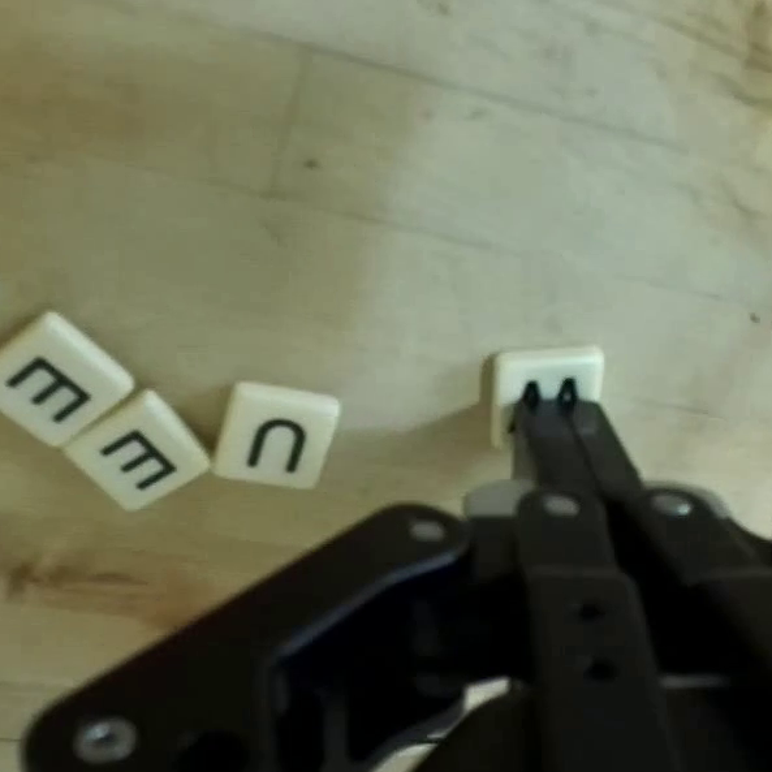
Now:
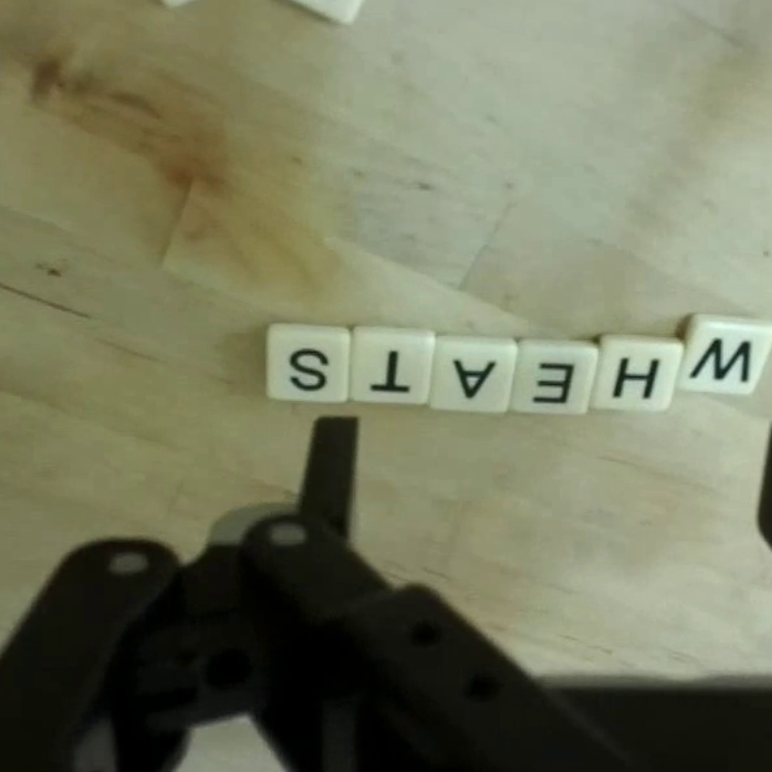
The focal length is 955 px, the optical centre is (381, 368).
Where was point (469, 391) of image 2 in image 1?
hidden
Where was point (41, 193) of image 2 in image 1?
[36, 664]
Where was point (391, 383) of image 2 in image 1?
hidden
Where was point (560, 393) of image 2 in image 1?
hidden
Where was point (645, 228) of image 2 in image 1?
hidden
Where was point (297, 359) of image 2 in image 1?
hidden
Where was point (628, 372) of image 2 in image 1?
hidden
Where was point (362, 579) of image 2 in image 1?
on the gripper
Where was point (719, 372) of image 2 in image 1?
hidden
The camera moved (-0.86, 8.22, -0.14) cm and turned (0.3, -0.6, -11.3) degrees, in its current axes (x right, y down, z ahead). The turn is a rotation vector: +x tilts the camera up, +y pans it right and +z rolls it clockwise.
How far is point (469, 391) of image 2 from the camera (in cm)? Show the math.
Same point in image 1: hidden, so can't triangulate
Estimated depth ≈ 22.1 cm
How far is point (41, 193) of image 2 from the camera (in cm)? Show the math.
Same point in image 1: (36, 664)
Lens distortion: small
Without the rotation = (36, 664) rotated by (-0.3, 0.6, 11.3) degrees = (-5, 596)
Shift in y = 596 - 193 = 403 px
Pixels from centre = 596 - 368 = 228 px
Depth = (focal length · move down - pixels from centre · move ahead) / shift = (955 · 8.22 - 228 · (-0.14)) / 403 = (7850.1 - (-31.92)) / 403 = 7882.02 / 403 = 19.6 cm
